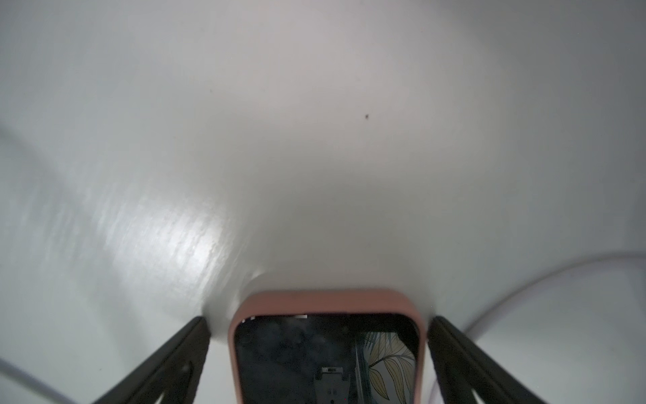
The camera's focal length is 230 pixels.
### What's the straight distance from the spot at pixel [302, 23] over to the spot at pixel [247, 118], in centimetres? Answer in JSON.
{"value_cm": 3.2}

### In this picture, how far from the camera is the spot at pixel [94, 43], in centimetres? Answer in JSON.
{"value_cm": 6.9}

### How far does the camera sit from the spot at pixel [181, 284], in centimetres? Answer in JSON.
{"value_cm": 9.2}

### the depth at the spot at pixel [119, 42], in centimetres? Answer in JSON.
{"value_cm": 6.9}

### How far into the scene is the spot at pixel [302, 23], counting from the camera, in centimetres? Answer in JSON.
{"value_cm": 6.9}

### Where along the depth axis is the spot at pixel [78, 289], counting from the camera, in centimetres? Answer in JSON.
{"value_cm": 9.2}

